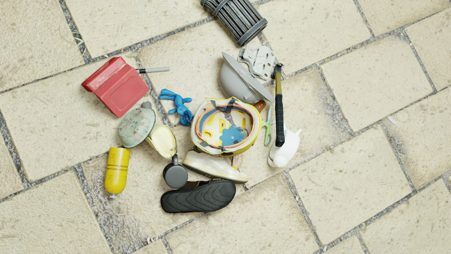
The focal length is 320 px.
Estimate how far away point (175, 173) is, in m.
1.074
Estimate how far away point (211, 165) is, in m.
1.121
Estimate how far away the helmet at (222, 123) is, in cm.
110.5
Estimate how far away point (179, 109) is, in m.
1.133
